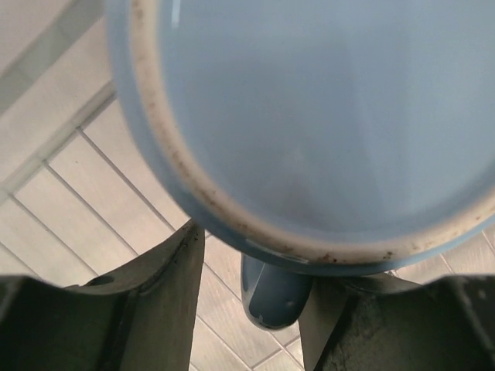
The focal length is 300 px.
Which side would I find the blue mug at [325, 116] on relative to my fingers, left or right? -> right
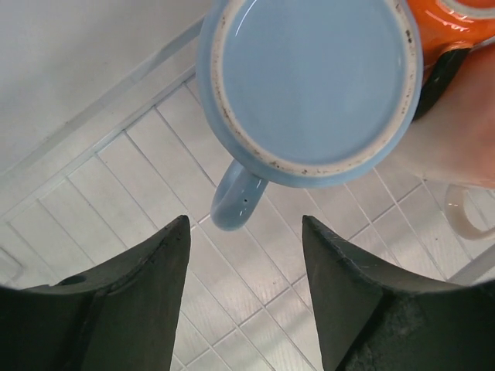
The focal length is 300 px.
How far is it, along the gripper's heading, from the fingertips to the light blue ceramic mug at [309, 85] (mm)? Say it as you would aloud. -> thirty-four millimetres
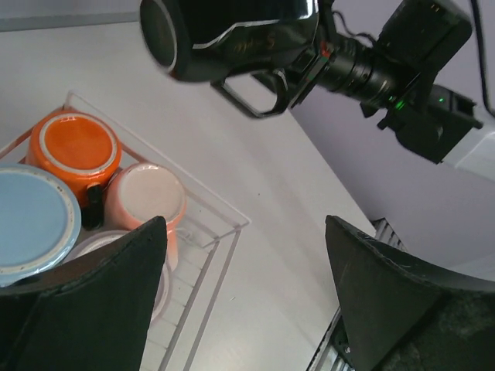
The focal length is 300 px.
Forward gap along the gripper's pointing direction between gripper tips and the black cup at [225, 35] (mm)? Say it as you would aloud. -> one hundred eleven millimetres
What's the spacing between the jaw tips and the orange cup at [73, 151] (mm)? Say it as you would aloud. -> two hundred thirty-five millimetres
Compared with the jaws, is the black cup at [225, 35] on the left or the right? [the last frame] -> left
